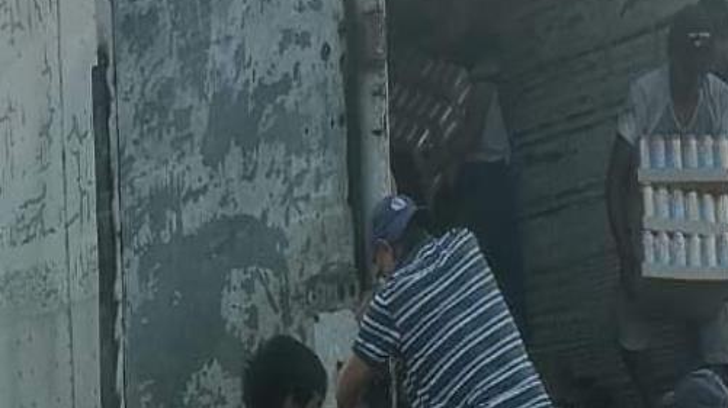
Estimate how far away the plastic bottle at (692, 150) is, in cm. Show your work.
Edges: (691, 135), (691, 169)
Actual span ≈ 11.8 cm
Apparent span = 169 - 135 = 34 px
Focal length ≈ 1830 px
Depth = focal length · actual span / apparent span = 1830 · 11.8 / 34 = 635.1 cm
